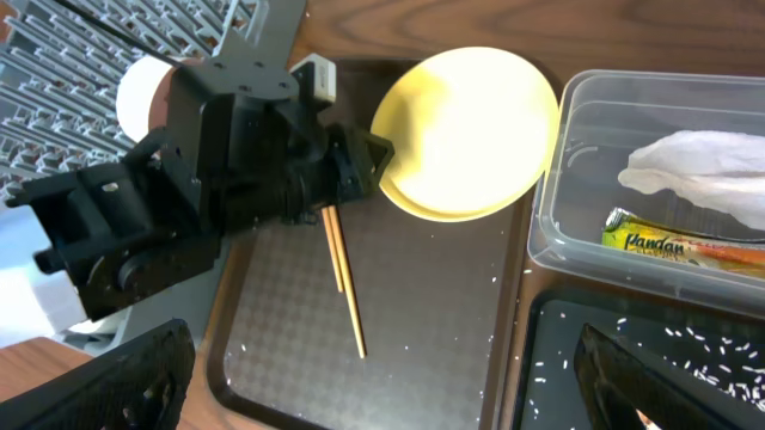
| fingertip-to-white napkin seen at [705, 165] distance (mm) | 332 |
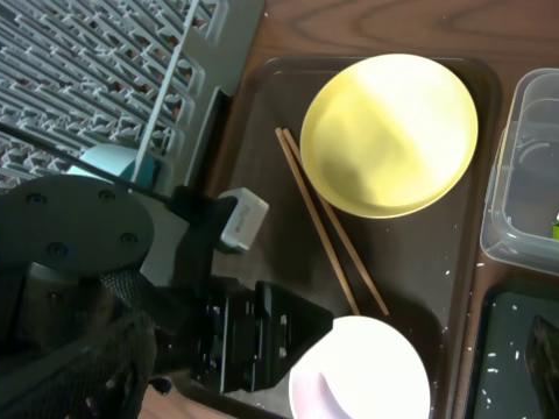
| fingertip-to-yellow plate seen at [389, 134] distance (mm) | 341 |
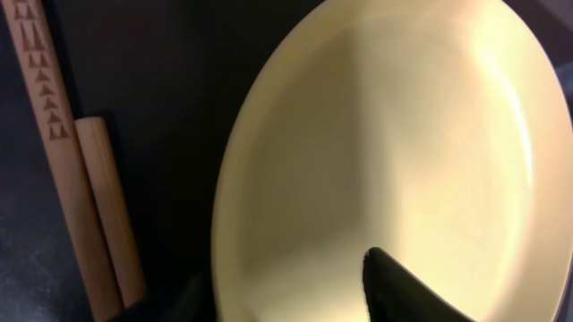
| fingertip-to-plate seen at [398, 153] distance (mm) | 66 |
